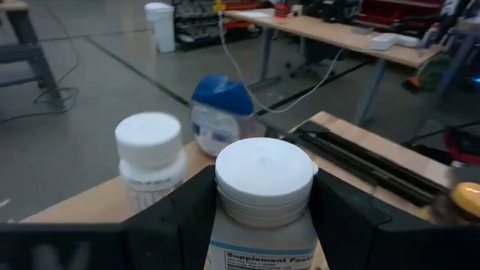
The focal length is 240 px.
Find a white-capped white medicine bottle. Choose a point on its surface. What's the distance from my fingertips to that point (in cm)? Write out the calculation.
Where the fingertips would meet: at (264, 179), depth ≈ 11.0 cm
White-capped white medicine bottle: at (264, 239), depth ≈ 9.0 cm
Ahead = object depth - fingertip depth = 9.0 - 11.0 = -2.0 cm
Right of the fingertips ≈ -0.2 cm
Down from the fingertips ≈ 1.9 cm
Total distance = sqrt(ahead^2 + right^2 + down^2) = sqrt((-2.0)^2 + (-0.2)^2 + 1.9^2) = 2.8 cm
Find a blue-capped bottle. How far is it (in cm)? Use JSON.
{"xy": [222, 105], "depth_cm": 24.0}
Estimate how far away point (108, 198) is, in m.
0.229
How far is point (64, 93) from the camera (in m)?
2.311
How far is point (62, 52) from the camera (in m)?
3.141
